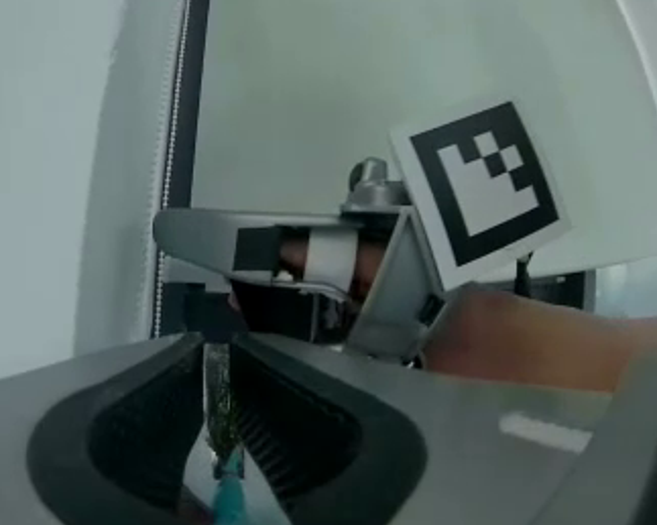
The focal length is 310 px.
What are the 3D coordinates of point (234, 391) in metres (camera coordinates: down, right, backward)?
(0.047, -0.030, -0.107)

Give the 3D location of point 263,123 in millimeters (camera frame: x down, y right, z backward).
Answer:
(-139, -59, -285)

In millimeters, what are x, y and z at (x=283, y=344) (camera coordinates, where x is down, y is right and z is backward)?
(28, -14, -106)

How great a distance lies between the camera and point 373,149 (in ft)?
1.120

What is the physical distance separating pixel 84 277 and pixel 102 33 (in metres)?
0.093

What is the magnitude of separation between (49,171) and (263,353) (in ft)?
0.307

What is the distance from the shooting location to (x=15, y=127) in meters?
0.061

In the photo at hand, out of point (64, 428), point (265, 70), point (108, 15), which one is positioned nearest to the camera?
point (64, 428)

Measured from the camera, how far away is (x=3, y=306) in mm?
66

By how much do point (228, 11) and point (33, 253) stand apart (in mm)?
339

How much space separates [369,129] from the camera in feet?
1.112

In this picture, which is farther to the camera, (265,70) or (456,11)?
(456,11)

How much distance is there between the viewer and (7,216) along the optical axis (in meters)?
0.064

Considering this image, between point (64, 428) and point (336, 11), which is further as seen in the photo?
point (336, 11)

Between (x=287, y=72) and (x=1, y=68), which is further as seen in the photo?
(x=287, y=72)

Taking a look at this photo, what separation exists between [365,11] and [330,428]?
44.6cm

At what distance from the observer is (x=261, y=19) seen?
0.276 metres

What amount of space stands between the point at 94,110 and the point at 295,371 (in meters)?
0.107

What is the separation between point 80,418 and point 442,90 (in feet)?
1.555

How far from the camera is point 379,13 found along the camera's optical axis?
345 millimetres

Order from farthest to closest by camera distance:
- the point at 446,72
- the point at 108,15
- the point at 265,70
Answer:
the point at 446,72, the point at 265,70, the point at 108,15

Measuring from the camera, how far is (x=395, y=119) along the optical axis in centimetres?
35.5

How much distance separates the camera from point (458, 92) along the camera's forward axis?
0.402m
